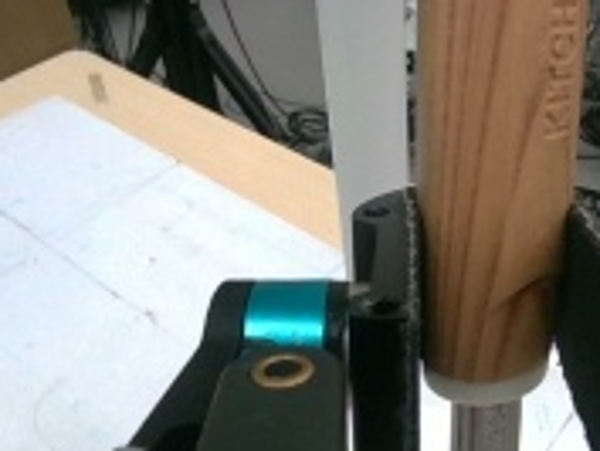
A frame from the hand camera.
[request] Give the depth of the wooden handle at pixel (496,72) relative to the camera.
[reply] approximately 0.087 meters
[request] Let me know the depth of the pole at pixel (361,5).
[reply] approximately 0.152 meters
[request] Tell me how far into the scene point (266,72) sits, measured from the camera.
[reply] approximately 2.085 meters
[request] Estimate depth: point (401,408).
[reply] approximately 0.077 meters
[request] Please identify which of point (167,32) and point (181,361) is nearest the camera.
[reply] point (181,361)
[request] Determine whether point (577,435) or point (1,69) is closer to the camera.
[reply] point (577,435)
